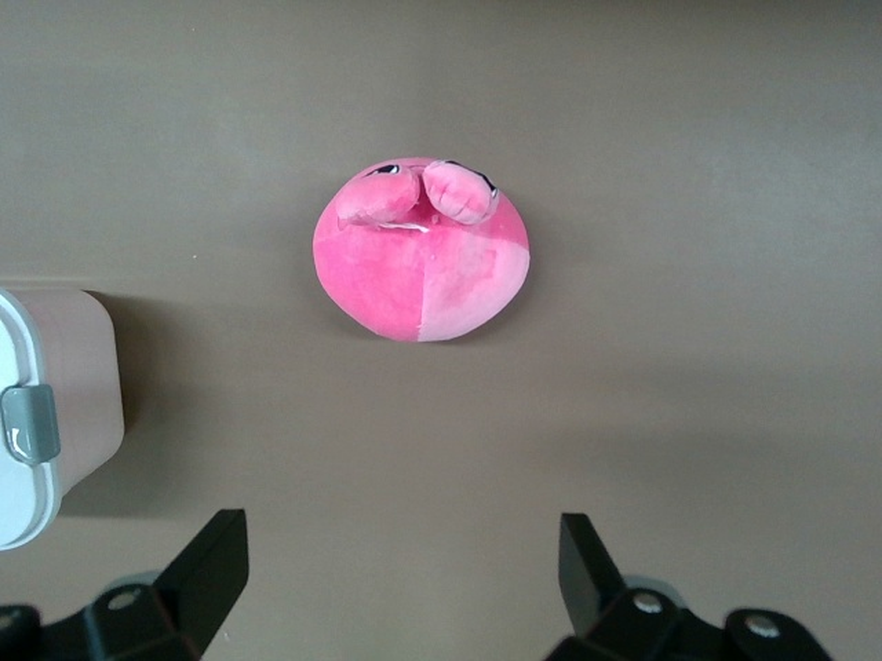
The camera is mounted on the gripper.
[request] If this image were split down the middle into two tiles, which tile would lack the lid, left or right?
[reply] right
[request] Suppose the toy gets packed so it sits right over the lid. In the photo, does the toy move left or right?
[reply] left
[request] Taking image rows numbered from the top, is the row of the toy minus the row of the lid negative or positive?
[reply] negative
